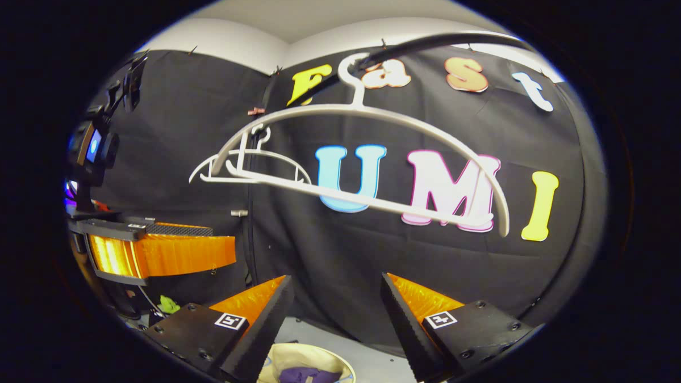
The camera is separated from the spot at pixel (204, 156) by 85 centimetres.
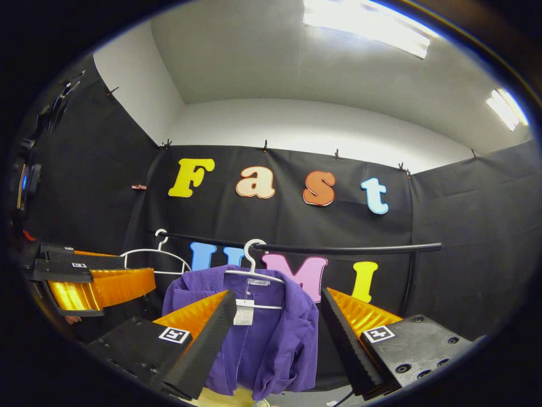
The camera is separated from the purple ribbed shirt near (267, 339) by 34 centimetres.
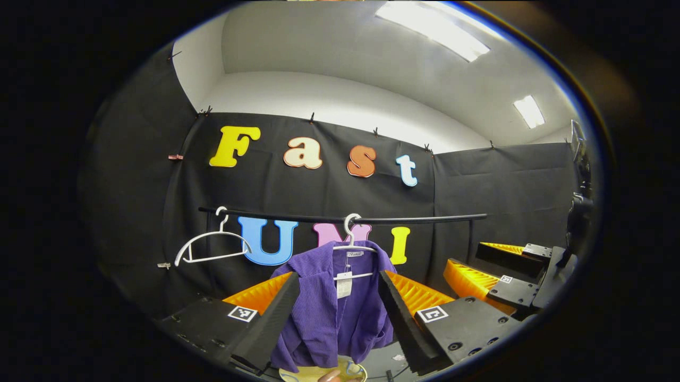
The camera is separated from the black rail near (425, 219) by 38 centimetres.
